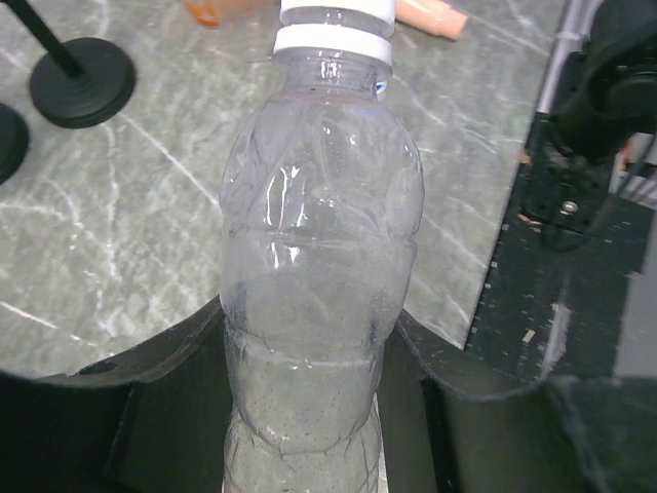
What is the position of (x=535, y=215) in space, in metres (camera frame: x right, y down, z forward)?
(0.188, -0.031, 0.361)

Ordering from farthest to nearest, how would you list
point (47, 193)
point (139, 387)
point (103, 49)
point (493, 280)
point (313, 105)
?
point (103, 49)
point (47, 193)
point (493, 280)
point (313, 105)
point (139, 387)

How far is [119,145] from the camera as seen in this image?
0.41m

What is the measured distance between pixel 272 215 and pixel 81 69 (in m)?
0.44

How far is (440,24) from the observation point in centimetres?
42.2

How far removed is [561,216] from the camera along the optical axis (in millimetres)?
359

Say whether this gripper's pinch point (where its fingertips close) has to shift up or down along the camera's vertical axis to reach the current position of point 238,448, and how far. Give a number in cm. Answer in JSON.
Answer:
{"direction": "down", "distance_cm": 3.1}

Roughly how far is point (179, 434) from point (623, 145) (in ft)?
1.35

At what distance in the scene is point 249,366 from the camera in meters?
0.09

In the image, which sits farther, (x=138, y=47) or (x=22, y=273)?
(x=138, y=47)

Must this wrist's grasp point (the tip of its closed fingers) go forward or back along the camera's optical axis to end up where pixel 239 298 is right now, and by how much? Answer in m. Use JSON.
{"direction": "back", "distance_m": 0.056}

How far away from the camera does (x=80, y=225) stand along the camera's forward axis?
38.0cm

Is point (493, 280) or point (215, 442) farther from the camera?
point (493, 280)

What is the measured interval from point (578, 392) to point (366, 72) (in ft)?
0.28

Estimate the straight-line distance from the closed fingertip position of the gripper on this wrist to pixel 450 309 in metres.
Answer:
0.23

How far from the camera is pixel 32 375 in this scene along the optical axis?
1.105ft

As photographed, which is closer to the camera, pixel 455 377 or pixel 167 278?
pixel 455 377

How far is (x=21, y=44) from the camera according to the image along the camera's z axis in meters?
0.45

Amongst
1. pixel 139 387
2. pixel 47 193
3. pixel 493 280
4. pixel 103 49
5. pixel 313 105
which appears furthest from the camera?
pixel 103 49

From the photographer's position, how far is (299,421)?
0.09 m

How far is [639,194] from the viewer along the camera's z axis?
1.214ft

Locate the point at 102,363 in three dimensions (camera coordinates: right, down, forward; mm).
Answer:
(-45, 23, 80)

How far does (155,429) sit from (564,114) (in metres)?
0.42

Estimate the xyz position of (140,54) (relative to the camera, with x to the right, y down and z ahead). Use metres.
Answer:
(-0.209, -0.216, 0.444)

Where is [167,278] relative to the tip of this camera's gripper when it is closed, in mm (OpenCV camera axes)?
(-137, 9, 211)

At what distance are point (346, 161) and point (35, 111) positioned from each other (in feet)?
1.56

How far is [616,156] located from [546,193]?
77mm
